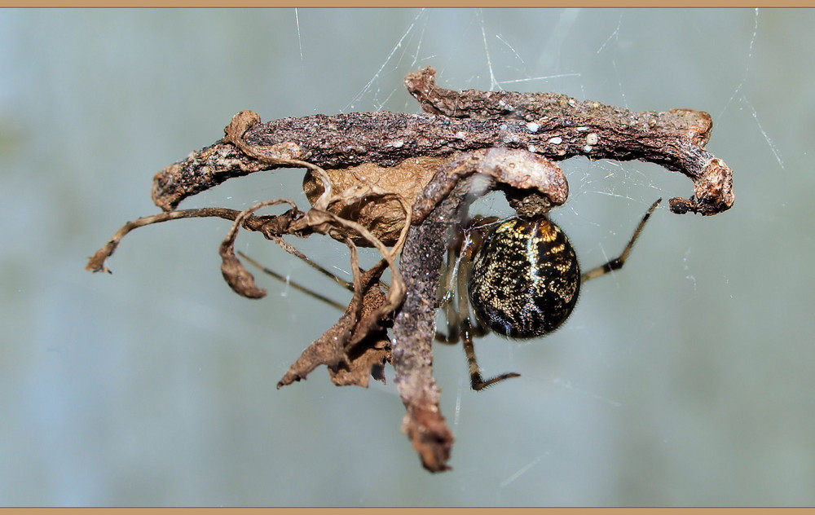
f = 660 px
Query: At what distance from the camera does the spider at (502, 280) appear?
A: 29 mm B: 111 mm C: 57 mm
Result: A
